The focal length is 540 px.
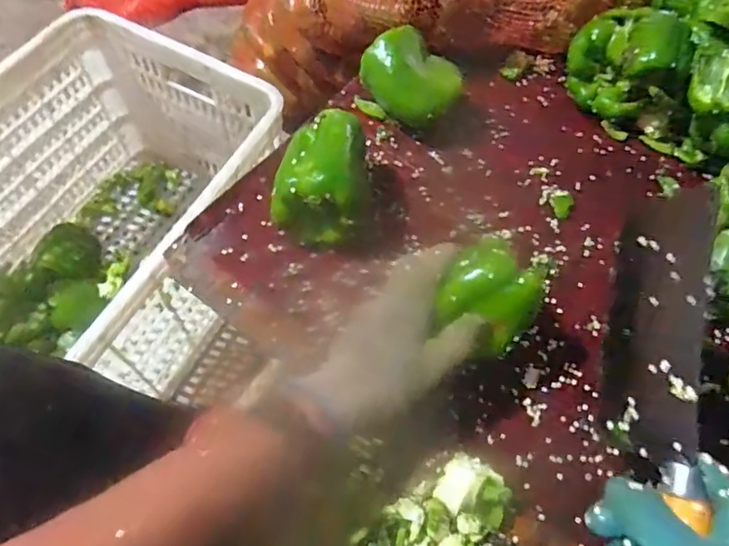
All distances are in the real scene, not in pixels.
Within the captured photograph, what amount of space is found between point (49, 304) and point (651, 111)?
2.696 ft

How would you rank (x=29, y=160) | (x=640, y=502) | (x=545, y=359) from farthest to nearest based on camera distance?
(x=29, y=160)
(x=545, y=359)
(x=640, y=502)

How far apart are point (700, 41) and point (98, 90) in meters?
0.815

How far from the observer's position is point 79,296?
0.811 meters

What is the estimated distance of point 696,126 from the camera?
559 mm

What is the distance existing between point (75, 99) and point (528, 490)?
810 millimetres

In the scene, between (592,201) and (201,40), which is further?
(201,40)

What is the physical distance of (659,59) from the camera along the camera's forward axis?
20.87 inches

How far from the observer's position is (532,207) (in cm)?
55.6

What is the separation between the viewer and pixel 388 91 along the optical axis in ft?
1.848

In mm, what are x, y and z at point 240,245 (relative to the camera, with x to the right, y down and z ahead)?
(-118, -26, 515)

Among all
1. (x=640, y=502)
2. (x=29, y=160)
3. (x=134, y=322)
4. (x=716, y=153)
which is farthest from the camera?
(x=29, y=160)

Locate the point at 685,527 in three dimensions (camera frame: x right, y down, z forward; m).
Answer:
(0.169, 0.134, 0.288)

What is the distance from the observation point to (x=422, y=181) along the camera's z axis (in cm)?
56.4

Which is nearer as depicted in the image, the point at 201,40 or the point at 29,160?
the point at 29,160

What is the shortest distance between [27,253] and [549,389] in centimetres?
81.5

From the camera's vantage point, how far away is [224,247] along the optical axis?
1.678 feet

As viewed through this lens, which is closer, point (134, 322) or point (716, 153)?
point (716, 153)

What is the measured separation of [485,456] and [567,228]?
242mm

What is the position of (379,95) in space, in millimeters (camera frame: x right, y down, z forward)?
(15, -187, 573)

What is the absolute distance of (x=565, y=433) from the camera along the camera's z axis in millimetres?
450

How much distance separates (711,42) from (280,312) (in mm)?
512

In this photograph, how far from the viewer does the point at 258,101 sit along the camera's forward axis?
0.765 meters
